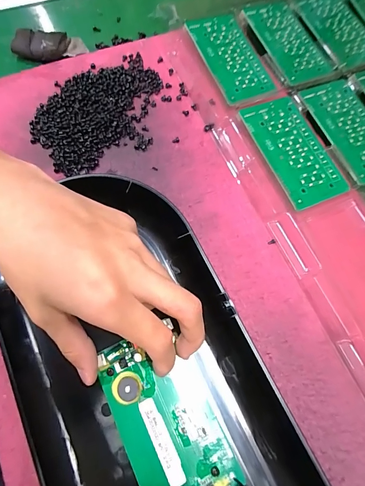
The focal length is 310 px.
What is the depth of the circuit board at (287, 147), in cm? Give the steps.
Endpoints: (264, 102), (324, 201)
Physical span ≈ 10.4 cm
Span in the image = √((324 − 264)² + (201 − 102)²) = 116 px
Distance = focal length × physical span / span in the image = 310 × 10.4 / 116 = 27.8 cm
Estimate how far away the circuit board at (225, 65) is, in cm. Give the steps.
Endpoints: (209, 18), (254, 100)
Physical span ≈ 9.4 cm
Span in the image = √((254 − 209)² + (100 − 18)²) = 94 px
Distance = focal length × physical span / span in the image = 310 × 9.4 / 94 = 31.0 cm
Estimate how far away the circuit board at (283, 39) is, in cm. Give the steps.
Endpoints: (265, 3), (313, 81)
Physical span ≈ 9.8 cm
Span in the image = √((313 − 265)² + (81 − 3)²) = 92 px
Distance = focal length × physical span / span in the image = 310 × 9.8 / 92 = 33.0 cm
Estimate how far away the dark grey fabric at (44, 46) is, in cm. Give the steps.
Endpoints: (10, 43), (67, 49)
Physical span ≈ 5.8 cm
Span in the image = √((67 − 10)² + (49 − 43)²) = 57 px
Distance = focal length × physical span / span in the image = 310 × 5.8 / 57 = 31.5 cm
